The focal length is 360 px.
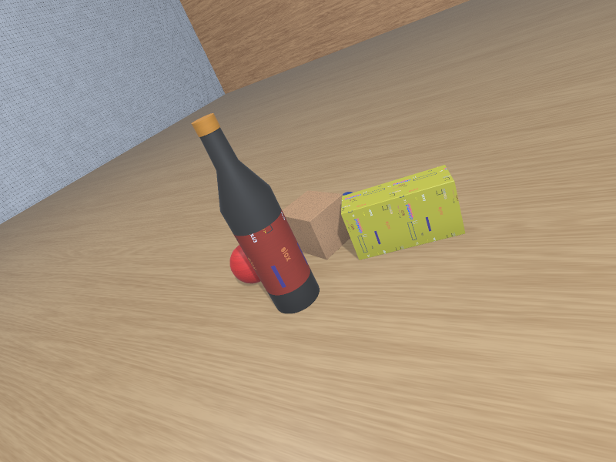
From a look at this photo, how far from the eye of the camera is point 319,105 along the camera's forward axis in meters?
1.734

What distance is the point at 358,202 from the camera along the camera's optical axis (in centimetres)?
56.1

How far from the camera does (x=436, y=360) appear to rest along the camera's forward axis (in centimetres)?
39.3

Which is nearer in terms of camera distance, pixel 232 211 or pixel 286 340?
pixel 232 211

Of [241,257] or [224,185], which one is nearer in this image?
[224,185]

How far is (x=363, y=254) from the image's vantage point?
58.8 cm

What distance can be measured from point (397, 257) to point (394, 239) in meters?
0.028

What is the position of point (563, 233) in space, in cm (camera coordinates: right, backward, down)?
(33.6, -47.5, 0.4)

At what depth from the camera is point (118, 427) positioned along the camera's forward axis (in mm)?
491

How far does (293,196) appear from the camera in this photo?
3.036 ft

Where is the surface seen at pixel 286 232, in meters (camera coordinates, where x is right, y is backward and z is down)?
(-0.030, -0.503, 0.003)

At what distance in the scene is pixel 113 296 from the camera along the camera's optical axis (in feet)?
2.759

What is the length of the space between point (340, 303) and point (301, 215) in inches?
6.80

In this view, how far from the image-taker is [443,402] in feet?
1.159

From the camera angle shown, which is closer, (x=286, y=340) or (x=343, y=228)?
(x=286, y=340)

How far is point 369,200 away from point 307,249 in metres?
0.164

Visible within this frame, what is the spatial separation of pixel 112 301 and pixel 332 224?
0.555 metres
